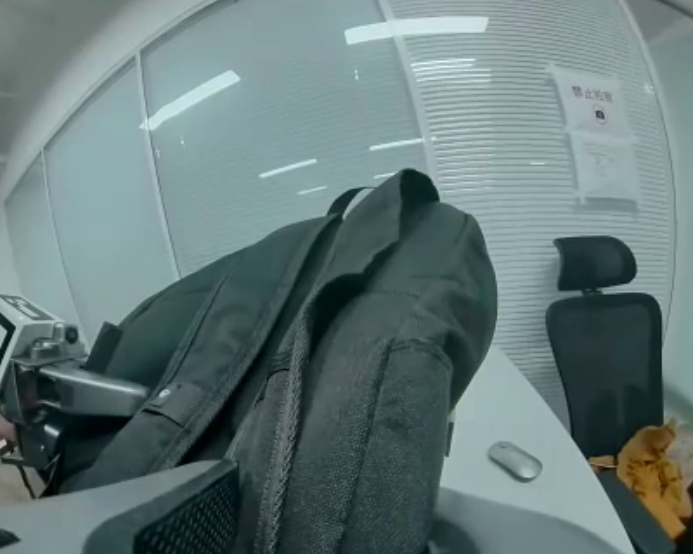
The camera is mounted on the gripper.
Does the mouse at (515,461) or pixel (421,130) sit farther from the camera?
pixel (421,130)
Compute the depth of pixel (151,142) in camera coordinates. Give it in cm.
98.4
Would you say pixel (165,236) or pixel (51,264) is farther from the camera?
pixel (51,264)
